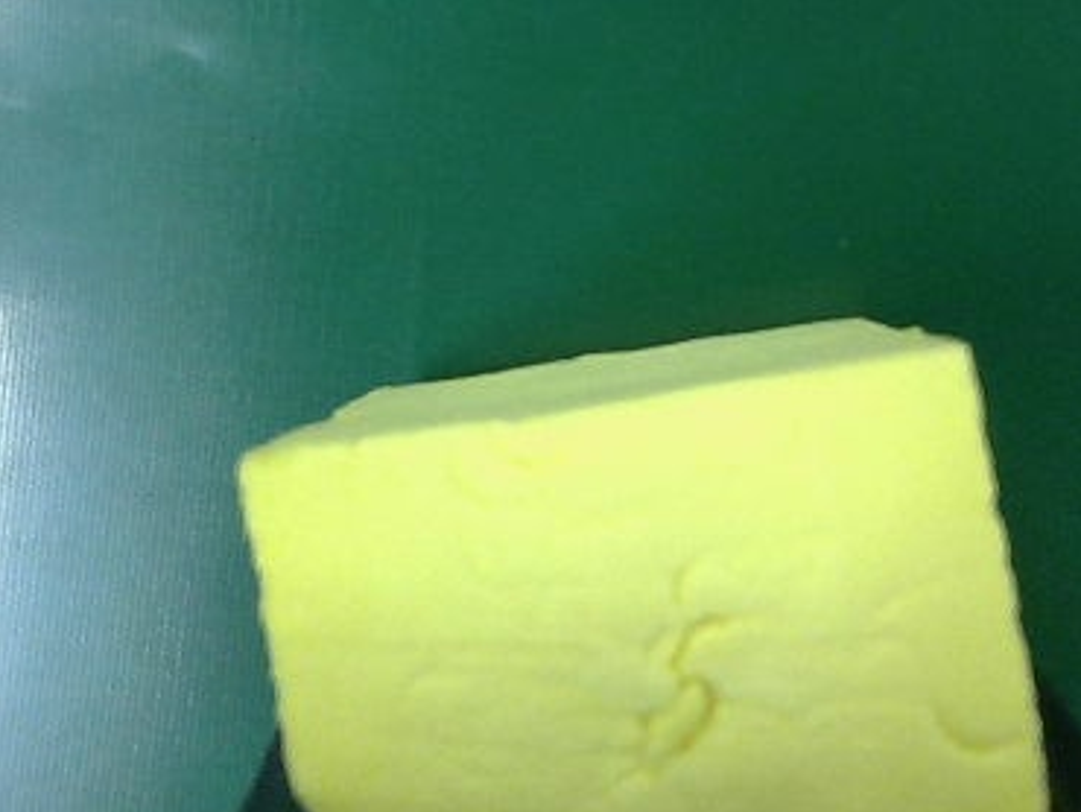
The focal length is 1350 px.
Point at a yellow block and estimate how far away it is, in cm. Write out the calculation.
Location: (650, 646)
Endpoints: (283, 726), (1014, 613)
Size in the image = √((1014 − 283)² + (726 − 613)²) = 740 px
Real size ≈ 7.0 cm
Distance = focal length × real size / size in the image = 1350 × 7.0 / 740 = 12.8 cm
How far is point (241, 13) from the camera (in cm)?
17.8
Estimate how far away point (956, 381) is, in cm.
12.8
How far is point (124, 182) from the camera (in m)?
0.181
